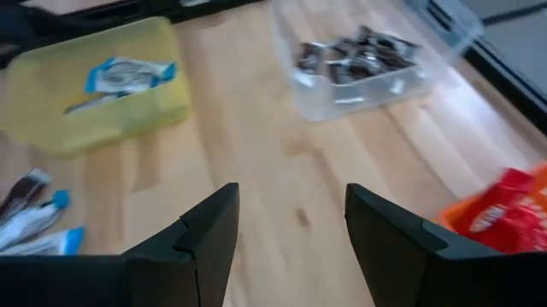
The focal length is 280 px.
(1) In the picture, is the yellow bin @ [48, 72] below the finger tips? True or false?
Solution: False.
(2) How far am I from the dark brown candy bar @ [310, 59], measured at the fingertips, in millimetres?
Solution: The dark brown candy bar @ [310, 59] is 288 millimetres away.
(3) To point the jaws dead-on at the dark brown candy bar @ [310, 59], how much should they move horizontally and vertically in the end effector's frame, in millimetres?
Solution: Aligning the claw with the dark brown candy bar @ [310, 59] in the gripper's own frame takes 39 millimetres to the right and 43 millimetres up.
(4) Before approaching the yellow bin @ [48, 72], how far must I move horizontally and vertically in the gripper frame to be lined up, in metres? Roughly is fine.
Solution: The alignment correction needed for the yellow bin @ [48, 72] in the gripper's frame is 0.29 metres to the left and 0.03 metres up.
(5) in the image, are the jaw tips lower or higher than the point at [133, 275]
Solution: In the image, the jaw tips appear higher than the point at [133, 275].
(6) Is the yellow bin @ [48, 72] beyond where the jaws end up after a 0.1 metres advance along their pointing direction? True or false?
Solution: true
